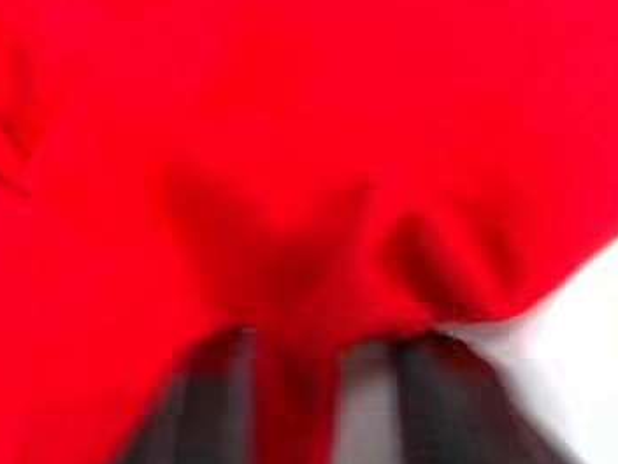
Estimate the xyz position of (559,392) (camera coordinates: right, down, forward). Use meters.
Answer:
(0.033, 0.021, 0.091)

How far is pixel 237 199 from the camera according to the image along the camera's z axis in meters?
0.102

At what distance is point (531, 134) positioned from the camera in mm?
90

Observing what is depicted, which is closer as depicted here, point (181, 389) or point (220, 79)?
point (181, 389)

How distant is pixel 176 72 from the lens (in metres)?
0.115

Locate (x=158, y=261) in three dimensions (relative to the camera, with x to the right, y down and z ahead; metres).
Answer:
(-0.024, 0.005, 0.109)

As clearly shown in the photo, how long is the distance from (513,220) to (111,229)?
0.210 ft

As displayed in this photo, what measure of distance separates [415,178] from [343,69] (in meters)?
0.022

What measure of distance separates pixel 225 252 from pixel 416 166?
3.1 centimetres

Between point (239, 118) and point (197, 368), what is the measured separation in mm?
43

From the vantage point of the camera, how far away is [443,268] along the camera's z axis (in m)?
0.087

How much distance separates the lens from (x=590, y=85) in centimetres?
9.2

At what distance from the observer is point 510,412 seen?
7.4 centimetres

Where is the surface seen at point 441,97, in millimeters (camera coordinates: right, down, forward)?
(18, -18, 97)

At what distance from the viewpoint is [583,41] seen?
3.72 inches

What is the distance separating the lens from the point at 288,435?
3.52 inches

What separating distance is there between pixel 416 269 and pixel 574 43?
0.123 feet

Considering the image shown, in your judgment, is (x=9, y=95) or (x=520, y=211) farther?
(x=9, y=95)

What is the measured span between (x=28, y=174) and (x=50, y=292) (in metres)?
0.023

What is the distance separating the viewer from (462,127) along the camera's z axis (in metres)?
0.094

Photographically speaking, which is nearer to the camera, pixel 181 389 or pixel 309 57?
pixel 181 389
